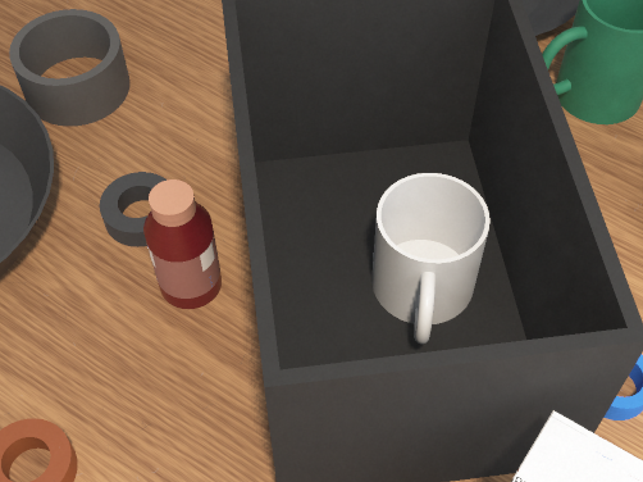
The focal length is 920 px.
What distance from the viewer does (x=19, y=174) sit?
756 millimetres

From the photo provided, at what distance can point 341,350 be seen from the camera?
25.99 inches

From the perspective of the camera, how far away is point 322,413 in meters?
0.49

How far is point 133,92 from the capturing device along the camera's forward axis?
815mm

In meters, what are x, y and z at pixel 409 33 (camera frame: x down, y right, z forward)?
(-0.149, 0.063, 0.673)

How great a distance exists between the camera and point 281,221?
72.8cm

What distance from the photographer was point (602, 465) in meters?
0.48

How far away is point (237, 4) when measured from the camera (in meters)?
0.63

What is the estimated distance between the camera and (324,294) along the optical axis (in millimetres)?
688

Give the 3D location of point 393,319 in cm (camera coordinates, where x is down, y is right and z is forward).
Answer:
(5.8, 5.3, 67.5)

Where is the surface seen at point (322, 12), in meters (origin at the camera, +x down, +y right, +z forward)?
(-0.158, 0.000, 0.646)

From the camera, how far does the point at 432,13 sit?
0.66 metres
